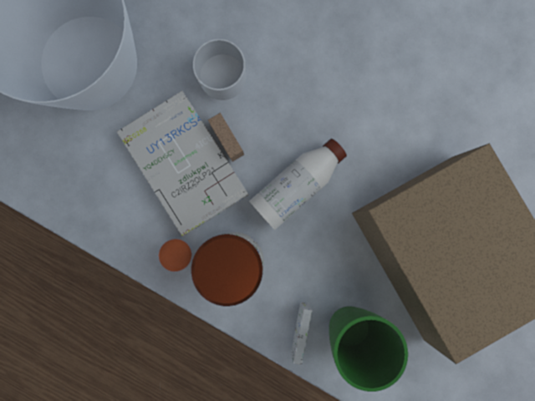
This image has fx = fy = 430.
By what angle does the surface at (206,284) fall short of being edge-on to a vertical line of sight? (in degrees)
90
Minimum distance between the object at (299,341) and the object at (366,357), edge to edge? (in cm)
2.4
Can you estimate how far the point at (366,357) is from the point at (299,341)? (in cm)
8.1
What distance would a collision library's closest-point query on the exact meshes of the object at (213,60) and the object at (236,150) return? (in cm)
2.4
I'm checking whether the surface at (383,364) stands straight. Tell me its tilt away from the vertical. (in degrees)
5
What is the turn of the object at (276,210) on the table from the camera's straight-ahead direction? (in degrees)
48
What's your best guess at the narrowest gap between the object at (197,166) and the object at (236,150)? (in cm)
0.5
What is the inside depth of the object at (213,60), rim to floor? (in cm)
4.1
